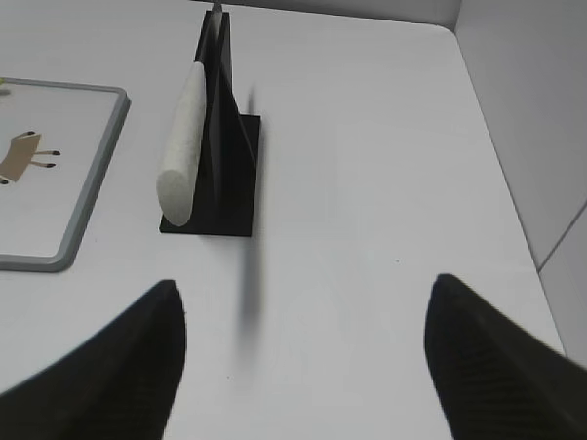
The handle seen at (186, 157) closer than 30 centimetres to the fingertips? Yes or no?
Yes

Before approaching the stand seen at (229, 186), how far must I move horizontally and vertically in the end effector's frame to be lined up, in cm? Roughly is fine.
The alignment correction needed for the stand seen at (229, 186) in gripper coordinates is 7 centimetres left and 8 centimetres down.

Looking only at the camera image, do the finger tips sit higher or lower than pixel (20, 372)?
In the camera image, the finger tips appear higher than pixel (20, 372).

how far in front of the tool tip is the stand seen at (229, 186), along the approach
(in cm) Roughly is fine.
31 centimetres or so.

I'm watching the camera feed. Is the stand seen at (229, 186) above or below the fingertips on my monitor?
In the frame, the stand seen at (229, 186) is above the fingertips.

